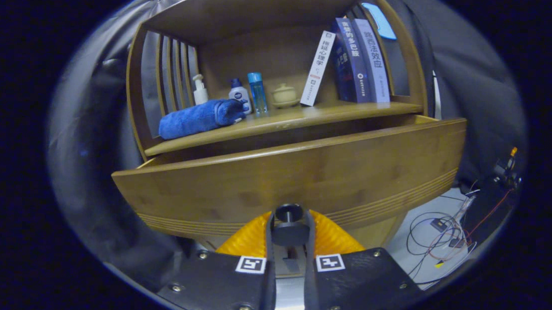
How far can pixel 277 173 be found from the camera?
143mm

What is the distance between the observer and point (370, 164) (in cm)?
13.8

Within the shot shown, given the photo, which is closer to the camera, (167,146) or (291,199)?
(291,199)

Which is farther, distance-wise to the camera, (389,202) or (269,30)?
(269,30)

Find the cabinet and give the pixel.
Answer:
(277,0)

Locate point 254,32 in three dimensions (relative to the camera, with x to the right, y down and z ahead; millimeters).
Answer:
(-94, -511, 430)

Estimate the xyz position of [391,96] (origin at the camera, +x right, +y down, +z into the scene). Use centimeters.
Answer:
(25.4, -15.0, 27.8)

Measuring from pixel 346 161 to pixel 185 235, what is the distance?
0.762ft

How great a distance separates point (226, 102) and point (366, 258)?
13.09 inches

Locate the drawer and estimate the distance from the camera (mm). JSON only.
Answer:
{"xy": [287, 180], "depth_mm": 145}

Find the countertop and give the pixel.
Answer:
(287, 117)

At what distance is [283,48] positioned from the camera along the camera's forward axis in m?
0.460

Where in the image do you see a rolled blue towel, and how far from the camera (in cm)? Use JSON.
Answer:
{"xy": [199, 117], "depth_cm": 27.0}

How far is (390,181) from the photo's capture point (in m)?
0.145

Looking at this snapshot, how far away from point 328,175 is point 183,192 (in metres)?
0.153

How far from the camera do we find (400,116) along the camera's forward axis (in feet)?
0.807

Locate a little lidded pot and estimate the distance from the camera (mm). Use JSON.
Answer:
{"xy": [284, 95], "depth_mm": 435}

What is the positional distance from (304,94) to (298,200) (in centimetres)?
32.1

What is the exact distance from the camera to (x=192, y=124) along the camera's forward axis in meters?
0.275

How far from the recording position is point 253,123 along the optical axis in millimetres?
255

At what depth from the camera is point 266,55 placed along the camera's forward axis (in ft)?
1.550

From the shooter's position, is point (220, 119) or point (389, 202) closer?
point (389, 202)
